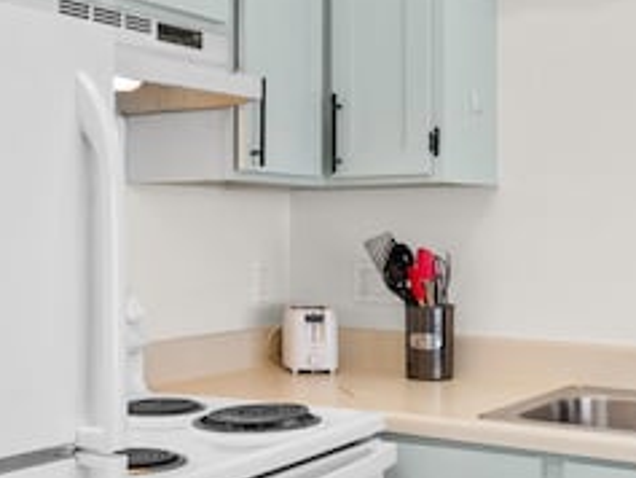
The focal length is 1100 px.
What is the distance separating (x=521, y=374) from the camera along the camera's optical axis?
2.74 meters

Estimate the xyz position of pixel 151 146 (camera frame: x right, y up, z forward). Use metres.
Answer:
(-0.38, 0.21, 2.47)

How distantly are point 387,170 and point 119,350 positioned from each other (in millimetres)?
1447

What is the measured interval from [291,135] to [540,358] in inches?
32.2

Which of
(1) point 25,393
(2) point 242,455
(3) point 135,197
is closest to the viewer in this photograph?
(1) point 25,393

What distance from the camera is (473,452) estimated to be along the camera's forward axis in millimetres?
2150

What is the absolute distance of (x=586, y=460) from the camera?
205cm

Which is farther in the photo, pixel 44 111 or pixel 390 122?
pixel 390 122

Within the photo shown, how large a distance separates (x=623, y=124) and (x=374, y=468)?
3.59 feet

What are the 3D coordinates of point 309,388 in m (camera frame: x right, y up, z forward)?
(-0.02, -0.35, 2.60)

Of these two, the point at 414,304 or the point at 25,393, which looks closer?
the point at 25,393

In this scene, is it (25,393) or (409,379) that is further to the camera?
(409,379)

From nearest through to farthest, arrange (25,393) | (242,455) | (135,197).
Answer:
(25,393) → (242,455) → (135,197)

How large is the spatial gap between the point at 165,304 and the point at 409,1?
0.92 m

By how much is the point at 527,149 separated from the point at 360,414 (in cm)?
95

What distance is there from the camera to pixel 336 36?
2.69m

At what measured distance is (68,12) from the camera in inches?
75.4

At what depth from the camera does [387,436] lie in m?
2.26

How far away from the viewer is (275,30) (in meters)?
2.50

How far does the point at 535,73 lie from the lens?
9.03 ft

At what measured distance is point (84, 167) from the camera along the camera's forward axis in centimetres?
126

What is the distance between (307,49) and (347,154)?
10.6 inches

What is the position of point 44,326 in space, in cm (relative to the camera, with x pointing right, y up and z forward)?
(-30, -10, 121)
